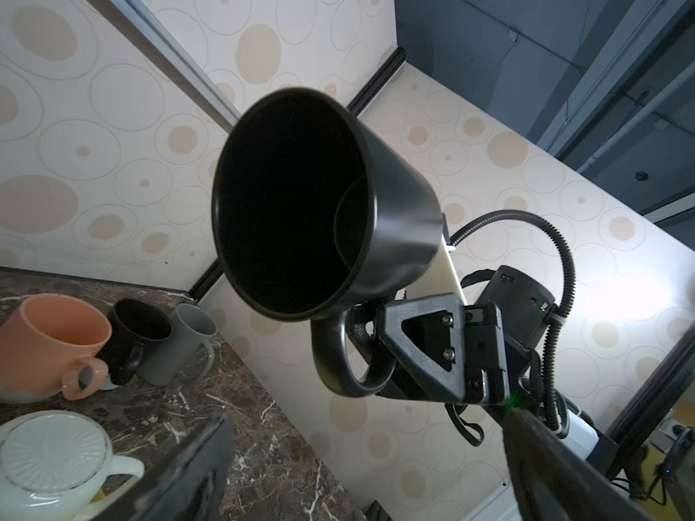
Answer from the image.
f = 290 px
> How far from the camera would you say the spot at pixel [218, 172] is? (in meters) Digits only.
0.128
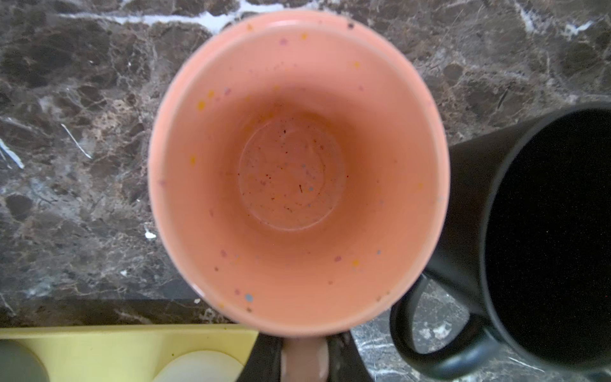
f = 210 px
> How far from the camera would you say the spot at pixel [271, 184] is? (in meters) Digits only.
0.133
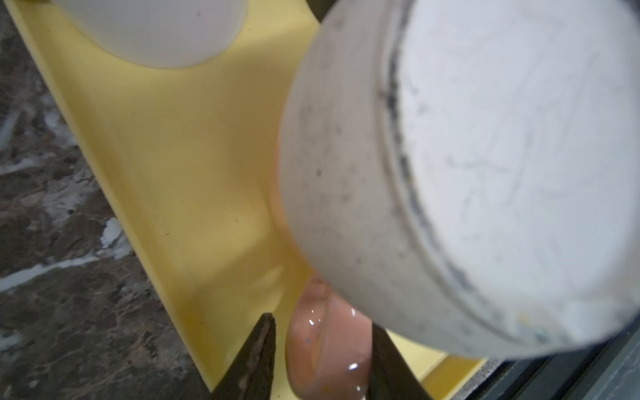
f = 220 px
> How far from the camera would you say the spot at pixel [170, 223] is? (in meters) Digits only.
0.104
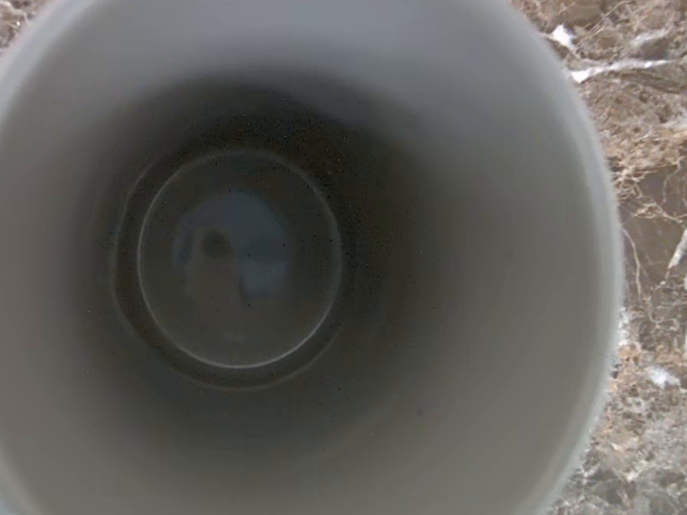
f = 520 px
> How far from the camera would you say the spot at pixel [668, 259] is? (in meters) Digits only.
0.219
